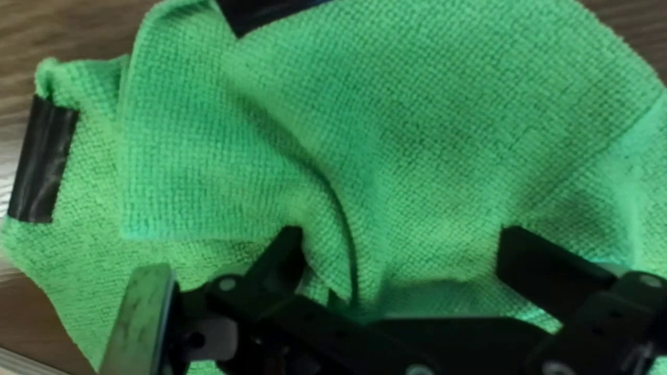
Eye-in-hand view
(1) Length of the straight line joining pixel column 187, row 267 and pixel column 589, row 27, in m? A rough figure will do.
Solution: 0.16 metres
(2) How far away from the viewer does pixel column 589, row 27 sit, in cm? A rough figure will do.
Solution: 12 centimetres
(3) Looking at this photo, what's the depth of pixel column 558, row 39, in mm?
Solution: 117 millimetres
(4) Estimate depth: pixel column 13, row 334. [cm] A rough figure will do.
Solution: 19 centimetres
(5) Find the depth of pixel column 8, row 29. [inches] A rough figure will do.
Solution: 5 inches
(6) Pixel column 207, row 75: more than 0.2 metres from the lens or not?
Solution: Nope
